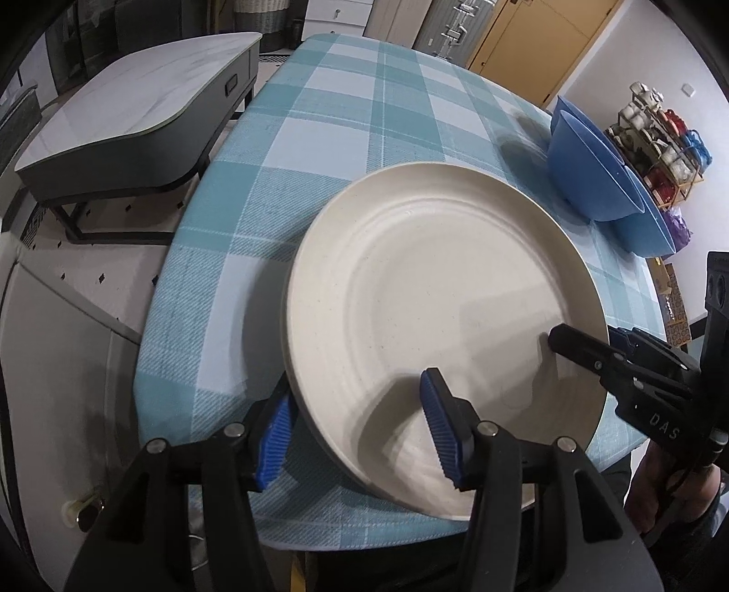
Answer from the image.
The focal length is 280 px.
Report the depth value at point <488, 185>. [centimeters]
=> 16.2 cm
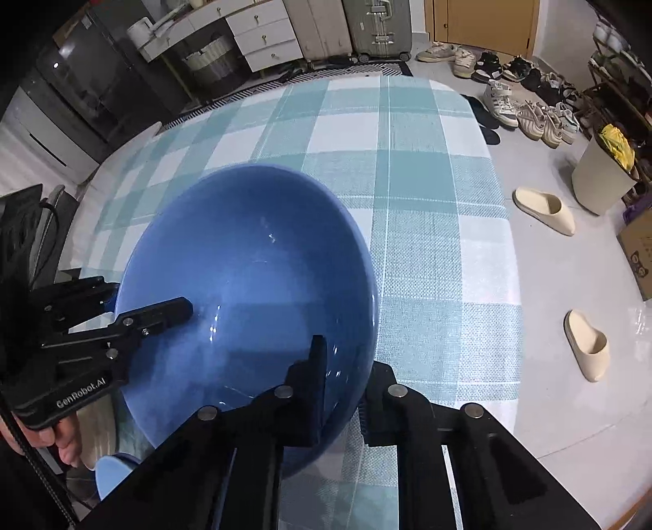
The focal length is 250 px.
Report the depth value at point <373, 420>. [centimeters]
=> 6.9 cm
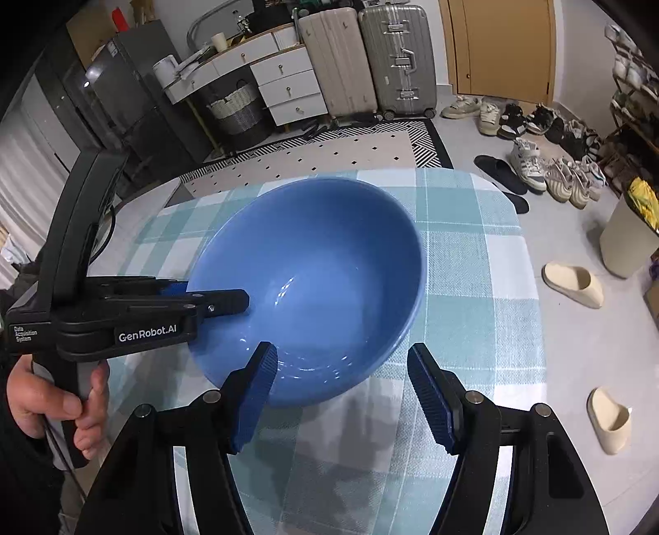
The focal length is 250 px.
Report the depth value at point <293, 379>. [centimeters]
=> 16.2 cm
